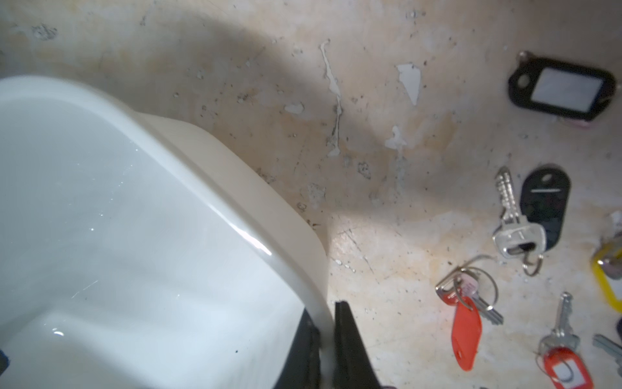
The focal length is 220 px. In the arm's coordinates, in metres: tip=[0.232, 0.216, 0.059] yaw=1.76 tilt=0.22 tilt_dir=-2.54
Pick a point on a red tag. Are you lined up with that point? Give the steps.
Red tag: at (467, 320)
Spot straight below the gripper: (328, 251)
Error right in the image ≈ 0.094 m
Error up in the image ≈ -0.043 m
Image right, in the arm's axes = (cos(yaw), sin(yaw)) = (cos(1.76), sin(1.76)) = (-0.188, 0.982)
Image up, in the arm's axes = (-sin(yaw), cos(yaw)) = (-0.982, -0.188)
Move = error right · image right + error up · image up = 0.094 · (-0.188, 0.982) + (-0.043) · (-0.982, -0.188) = (0.025, 0.100) m
Goal = tip + move = (0.232, 0.216) + (0.025, 0.100) = (0.257, 0.316) m
Length of the move = √(0.025² + 0.100²) = 0.103 m
Lined up (within 0.02 m)? 0.103 ≥ 0.02, so no
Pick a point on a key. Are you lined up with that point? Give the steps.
Key: at (519, 237)
Spot straight below the gripper: (328, 251)
Error right in the image ≈ 0.113 m
Error up in the image ≈ 0.015 m
Image right, in the arm's axes = (cos(yaw), sin(yaw)) = (cos(1.76), sin(1.76)) = (-0.188, 0.982)
Image up, in the arm's axes = (-sin(yaw), cos(yaw)) = (-0.982, -0.188)
Move = error right · image right + error up · image up = 0.113 · (-0.188, 0.982) + 0.015 · (-0.982, -0.188) = (-0.036, 0.108) m
Goal = tip + move = (0.232, 0.216) + (-0.036, 0.108) = (0.196, 0.324) m
Length of the move = √((-0.036)² + 0.108²) = 0.114 m
Lined up (within 0.02 m)? 0.114 ≥ 0.02, so no
